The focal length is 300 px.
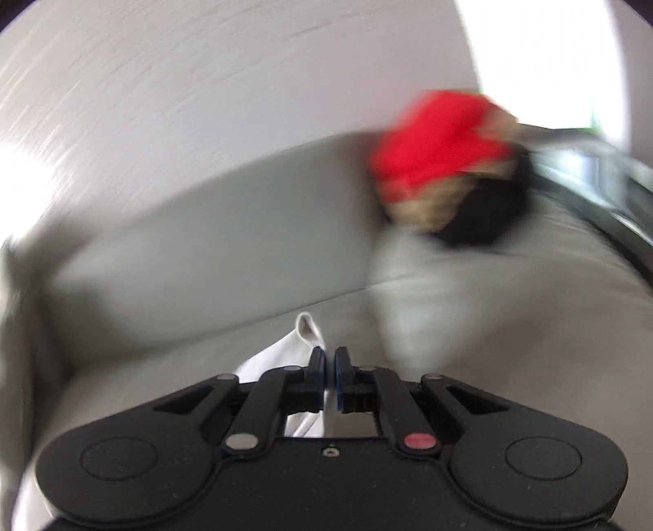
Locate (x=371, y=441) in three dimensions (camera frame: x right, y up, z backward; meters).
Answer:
(0.008, -0.036, -0.062)

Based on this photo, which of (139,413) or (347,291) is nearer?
(139,413)

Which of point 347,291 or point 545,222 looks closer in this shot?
point 545,222

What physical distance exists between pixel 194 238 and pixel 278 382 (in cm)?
53.3

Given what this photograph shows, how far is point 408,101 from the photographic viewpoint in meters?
0.543

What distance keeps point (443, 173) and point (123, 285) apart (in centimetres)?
67.4

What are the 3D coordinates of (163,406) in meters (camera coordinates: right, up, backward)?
(-0.048, -0.035, -0.072)

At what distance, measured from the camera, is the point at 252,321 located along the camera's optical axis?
568mm

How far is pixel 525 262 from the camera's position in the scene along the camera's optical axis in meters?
0.320

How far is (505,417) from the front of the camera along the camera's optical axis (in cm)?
6.4

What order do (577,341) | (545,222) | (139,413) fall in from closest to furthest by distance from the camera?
1. (139,413)
2. (577,341)
3. (545,222)

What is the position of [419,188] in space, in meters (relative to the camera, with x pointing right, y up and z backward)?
(0.122, 0.138, -0.408)

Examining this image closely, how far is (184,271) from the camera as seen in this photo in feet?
1.832

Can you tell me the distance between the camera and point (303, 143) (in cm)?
58.8

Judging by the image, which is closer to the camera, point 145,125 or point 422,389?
point 422,389

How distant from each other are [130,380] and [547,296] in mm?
734

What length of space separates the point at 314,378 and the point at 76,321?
33.31 inches

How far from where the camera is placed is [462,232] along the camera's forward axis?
382 mm

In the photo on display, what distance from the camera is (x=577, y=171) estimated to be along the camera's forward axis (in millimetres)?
543

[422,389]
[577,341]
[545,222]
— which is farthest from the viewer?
[545,222]

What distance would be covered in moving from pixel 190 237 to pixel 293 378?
1.746ft

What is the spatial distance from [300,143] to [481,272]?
1.464 feet

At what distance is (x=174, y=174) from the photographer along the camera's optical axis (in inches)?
23.49
